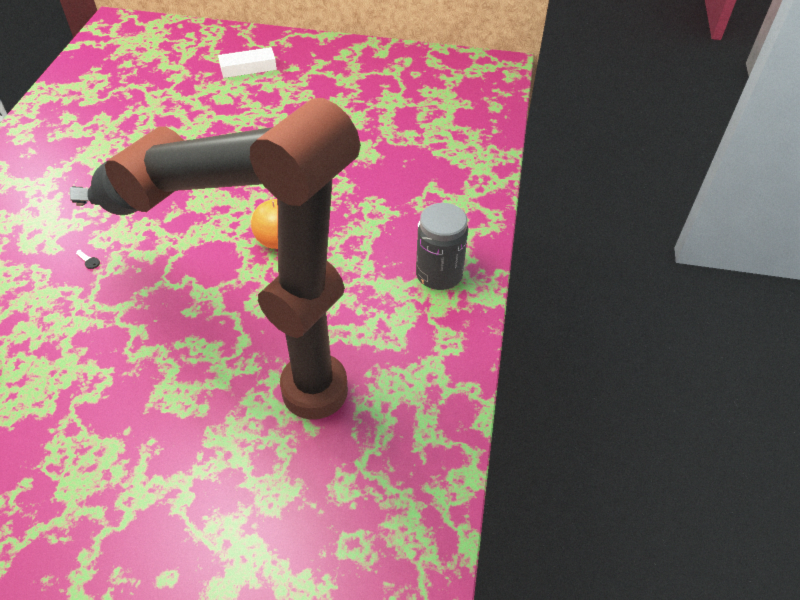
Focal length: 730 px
Is the jar @ (441, 246) farther from the camera than the block @ (247, 62)? no
What is the depth value of the spot at (204, 150)? Use millimetres. 683 millimetres
how far away is the spot at (597, 281) from the camera in this shot
Use millimetres. 2198 millimetres
How far is the spot at (355, 198) from where the picture was taken? Use millimetres. 1190 millimetres
I need the actual distance from the block @ (247, 62) to the spot at (204, 150), not the on-screen one. Use millimetres. 783 millimetres
Figure out whether the spot at (546, 423) or the spot at (342, 377) is nearer the camera. the spot at (342, 377)
camera to the spot at (457, 265) distance pls
Use millimetres. 1030 millimetres
